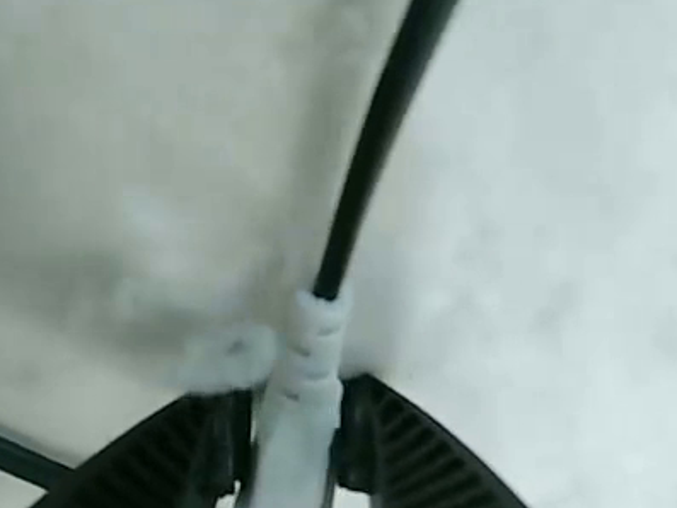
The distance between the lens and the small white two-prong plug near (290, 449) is 0.12 m.
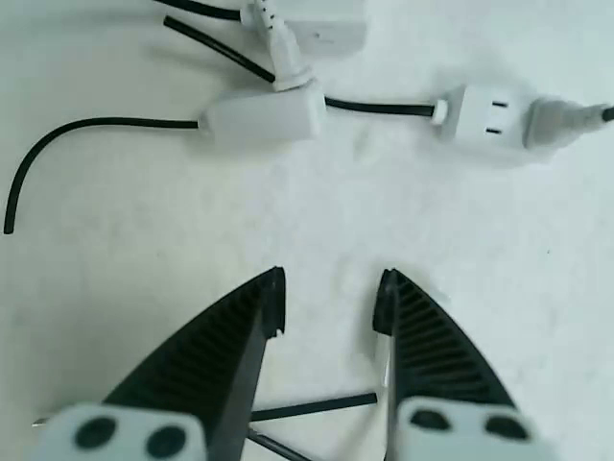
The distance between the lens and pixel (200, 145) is 0.22 m.
